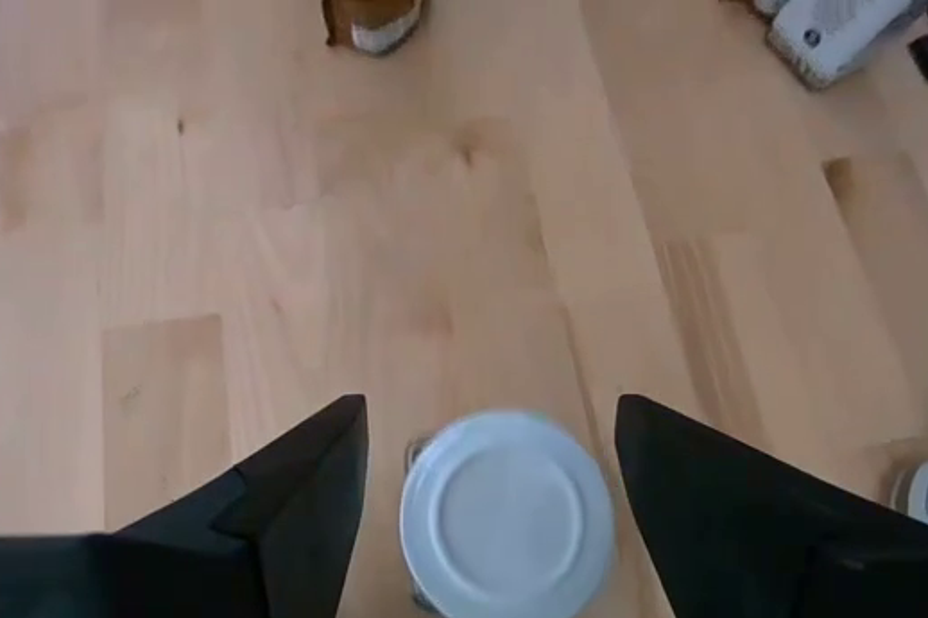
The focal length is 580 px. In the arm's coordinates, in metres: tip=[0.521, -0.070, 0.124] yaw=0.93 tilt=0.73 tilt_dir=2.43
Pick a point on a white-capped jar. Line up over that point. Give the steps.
White-capped jar: at (504, 522)
Where the gripper would land: (480, 443)
Error right in the image: about 0.004 m
Error up in the image: about -0.016 m
Image right, in the arm's axes = (cos(yaw), sin(yaw)) = (cos(0.93), sin(0.93)) = (0.598, 0.802)
Image up, in the arm's axes = (-sin(yaw), cos(yaw)) = (-0.802, 0.598)
Move = error right * image right + error up * image up = 0.004 * (0.598, 0.802) + (-0.016) * (-0.802, 0.598) = (0.015, -0.006) m
New position = tip + move = (0.521, -0.070) + (0.015, -0.006) = (0.536, -0.076) m
Length of the move = sqrt(0.015^2 + (-0.006)^2) = 0.016 m
Lined up before the move (within 0.02 m)? 0.016 < 0.02, so yes
